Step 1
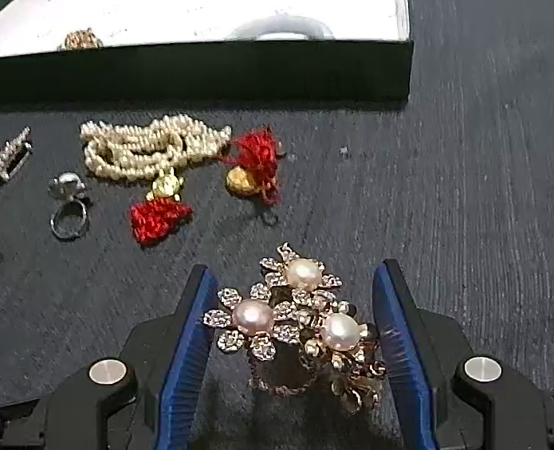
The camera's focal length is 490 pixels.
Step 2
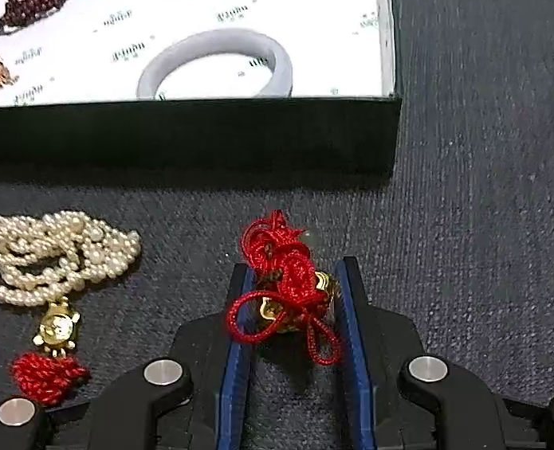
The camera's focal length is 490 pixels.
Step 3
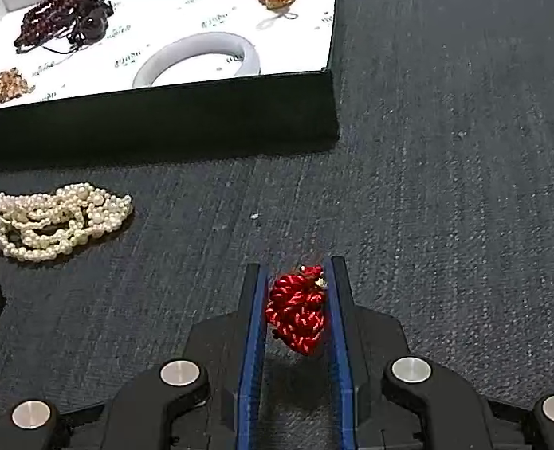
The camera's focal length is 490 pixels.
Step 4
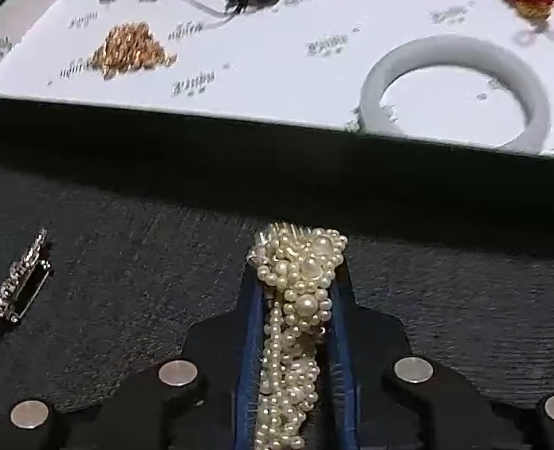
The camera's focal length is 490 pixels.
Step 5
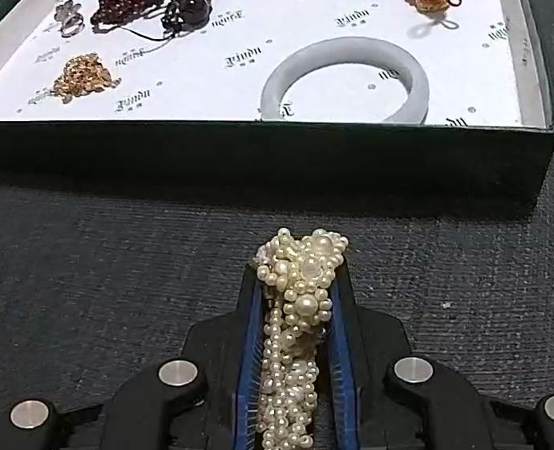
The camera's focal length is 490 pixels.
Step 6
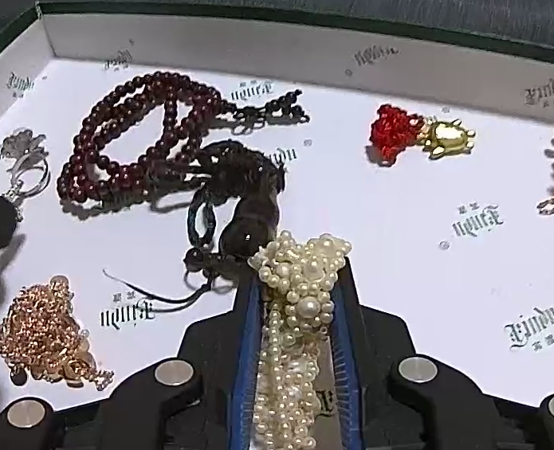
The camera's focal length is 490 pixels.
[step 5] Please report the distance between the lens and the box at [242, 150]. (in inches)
6.4 inches

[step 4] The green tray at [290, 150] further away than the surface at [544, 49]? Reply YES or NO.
NO

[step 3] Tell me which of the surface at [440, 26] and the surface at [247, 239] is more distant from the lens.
The surface at [440, 26]

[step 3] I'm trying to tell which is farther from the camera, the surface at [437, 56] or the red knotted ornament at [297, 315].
The surface at [437, 56]

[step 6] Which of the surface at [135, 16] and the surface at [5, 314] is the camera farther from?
The surface at [135, 16]

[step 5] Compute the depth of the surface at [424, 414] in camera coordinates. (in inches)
2.8 inches

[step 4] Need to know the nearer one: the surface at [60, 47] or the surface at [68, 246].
The surface at [68, 246]

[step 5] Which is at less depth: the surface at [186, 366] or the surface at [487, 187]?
The surface at [186, 366]

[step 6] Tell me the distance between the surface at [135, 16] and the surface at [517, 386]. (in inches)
8.4 inches

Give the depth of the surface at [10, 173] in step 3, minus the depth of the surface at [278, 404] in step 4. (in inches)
4.8 inches

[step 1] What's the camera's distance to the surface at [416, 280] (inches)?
6.7 inches

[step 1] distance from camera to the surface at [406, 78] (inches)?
8.9 inches

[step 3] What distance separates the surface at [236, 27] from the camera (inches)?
10.7 inches

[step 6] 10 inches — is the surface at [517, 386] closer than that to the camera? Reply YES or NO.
YES

